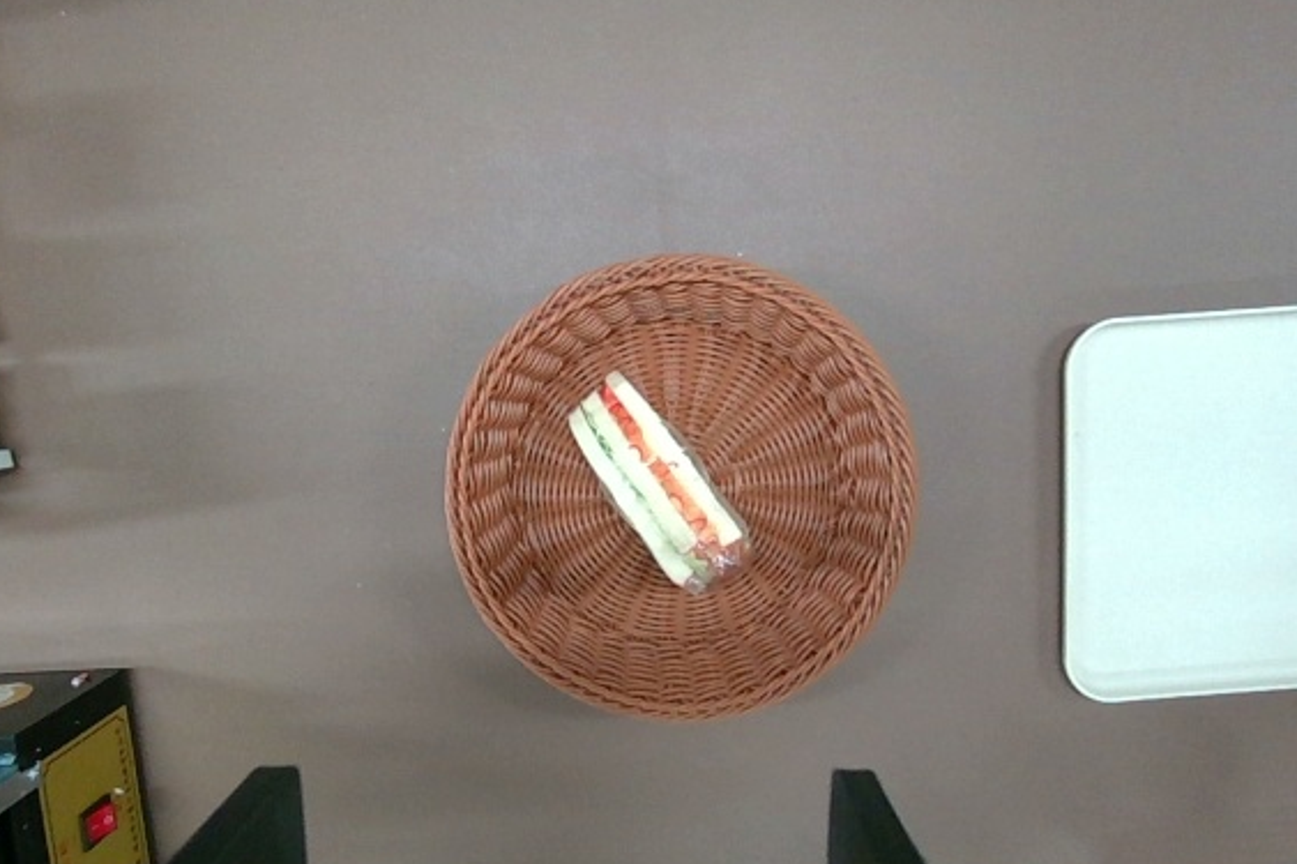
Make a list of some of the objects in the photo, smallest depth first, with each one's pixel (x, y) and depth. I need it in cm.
- wrapped sandwich: [646, 471]; 51.9 cm
- brown wicker basket: [795, 418]; 58.9 cm

